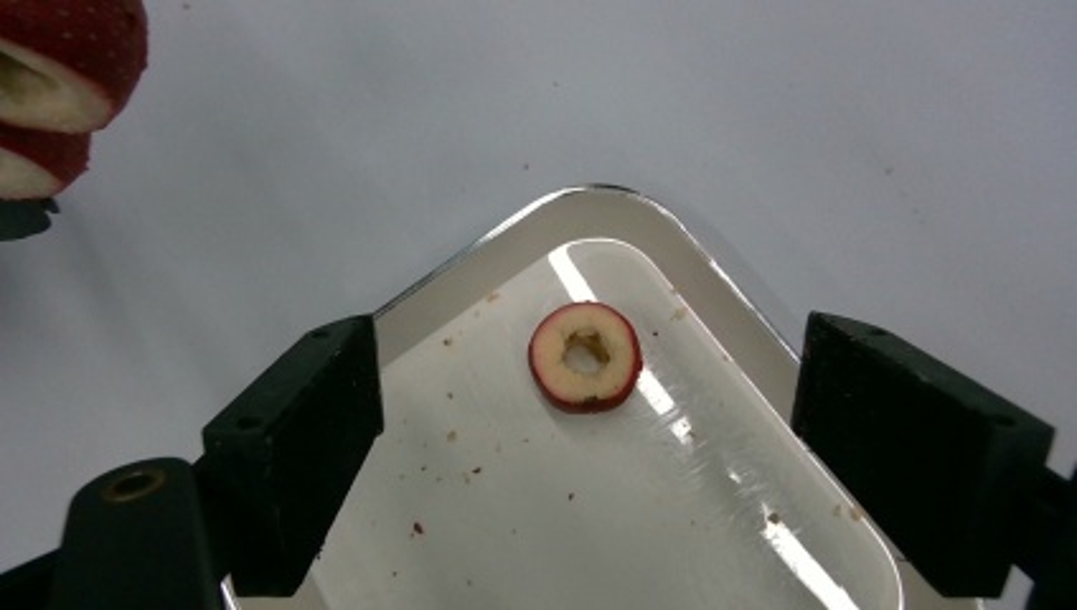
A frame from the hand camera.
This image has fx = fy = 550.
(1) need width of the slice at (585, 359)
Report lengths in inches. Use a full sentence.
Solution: The real-world width of the slice at (585, 359) is close to 1.1 inches.
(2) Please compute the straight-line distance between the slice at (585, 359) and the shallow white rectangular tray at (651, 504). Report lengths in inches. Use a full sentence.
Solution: The distance separating the slice at (585, 359) and the shallow white rectangular tray at (651, 504) is roughly 1.6 inches.
